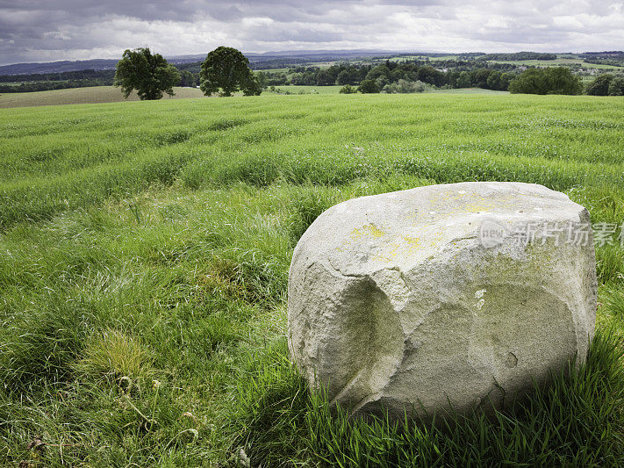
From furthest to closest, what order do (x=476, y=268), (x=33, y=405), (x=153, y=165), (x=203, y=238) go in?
(x=153, y=165)
(x=203, y=238)
(x=33, y=405)
(x=476, y=268)

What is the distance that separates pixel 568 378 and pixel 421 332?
46.0 inches

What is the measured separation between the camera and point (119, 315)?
381 cm

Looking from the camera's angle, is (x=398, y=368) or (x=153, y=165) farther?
(x=153, y=165)

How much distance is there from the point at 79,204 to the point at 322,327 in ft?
24.0

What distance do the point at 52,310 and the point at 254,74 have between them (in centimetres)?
5537

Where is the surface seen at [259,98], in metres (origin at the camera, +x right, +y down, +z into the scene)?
(-3.79, -9.80, 27.12)

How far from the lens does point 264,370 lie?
2.97 m

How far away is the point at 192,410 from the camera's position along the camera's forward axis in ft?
9.93

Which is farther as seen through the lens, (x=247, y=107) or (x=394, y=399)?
(x=247, y=107)

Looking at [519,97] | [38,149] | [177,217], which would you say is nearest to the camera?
[177,217]

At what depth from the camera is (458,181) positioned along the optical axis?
7.08m

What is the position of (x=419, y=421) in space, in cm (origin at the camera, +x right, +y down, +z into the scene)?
(71, 123, 243)

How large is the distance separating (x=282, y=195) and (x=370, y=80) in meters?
65.1

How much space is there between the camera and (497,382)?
7.71 feet

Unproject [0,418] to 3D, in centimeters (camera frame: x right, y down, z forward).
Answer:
(-243, 144, 299)

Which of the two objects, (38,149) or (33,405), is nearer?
(33,405)

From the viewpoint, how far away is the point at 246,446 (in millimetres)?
2710

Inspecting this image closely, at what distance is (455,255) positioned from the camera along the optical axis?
2238 millimetres

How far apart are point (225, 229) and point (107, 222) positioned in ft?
7.95

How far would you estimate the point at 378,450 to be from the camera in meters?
2.32

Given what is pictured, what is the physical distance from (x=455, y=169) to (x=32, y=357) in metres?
7.08

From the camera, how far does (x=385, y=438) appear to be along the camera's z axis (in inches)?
88.7
